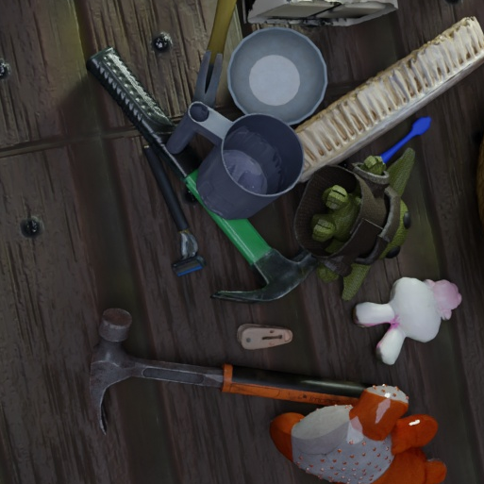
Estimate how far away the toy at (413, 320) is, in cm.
96.4
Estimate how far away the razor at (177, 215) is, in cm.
92.1
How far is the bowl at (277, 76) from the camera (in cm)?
93.4
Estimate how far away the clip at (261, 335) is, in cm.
93.0
